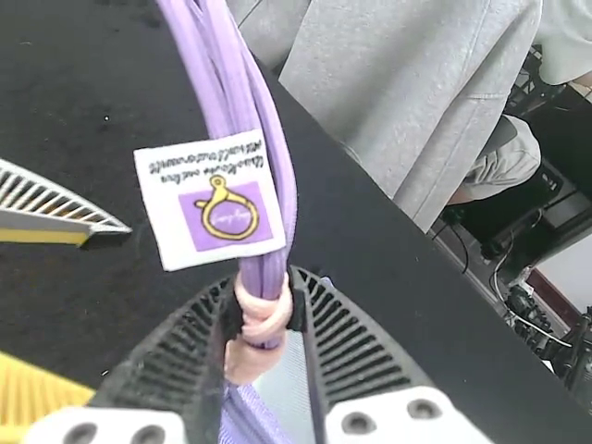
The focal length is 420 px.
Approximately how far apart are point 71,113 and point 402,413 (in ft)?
1.34

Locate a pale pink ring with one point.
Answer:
(252, 326)

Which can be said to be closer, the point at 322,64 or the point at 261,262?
the point at 261,262

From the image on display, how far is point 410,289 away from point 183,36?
37.9 cm

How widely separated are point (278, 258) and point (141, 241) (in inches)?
10.39

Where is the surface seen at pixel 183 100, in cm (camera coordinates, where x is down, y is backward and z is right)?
(-13.0, -46.1, -11.7)

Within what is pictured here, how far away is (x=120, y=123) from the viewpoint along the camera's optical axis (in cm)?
40.9

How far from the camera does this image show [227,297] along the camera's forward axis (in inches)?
4.59

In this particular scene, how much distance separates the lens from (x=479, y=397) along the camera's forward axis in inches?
15.44

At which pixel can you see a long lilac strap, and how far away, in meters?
(242,111), 0.103 meters

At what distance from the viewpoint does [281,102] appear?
52.0 cm

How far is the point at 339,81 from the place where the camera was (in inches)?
27.25

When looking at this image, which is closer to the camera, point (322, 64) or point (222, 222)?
point (222, 222)

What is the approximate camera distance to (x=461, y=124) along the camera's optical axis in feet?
2.24

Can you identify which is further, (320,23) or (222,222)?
(320,23)

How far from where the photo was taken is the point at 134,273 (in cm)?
33.2

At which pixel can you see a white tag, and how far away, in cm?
(208,198), 10.1 cm

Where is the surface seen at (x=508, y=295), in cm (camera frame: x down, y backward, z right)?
(28.2, -154.8, 80.0)

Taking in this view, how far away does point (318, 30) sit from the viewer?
2.205ft

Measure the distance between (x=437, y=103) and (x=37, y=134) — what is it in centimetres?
53.2
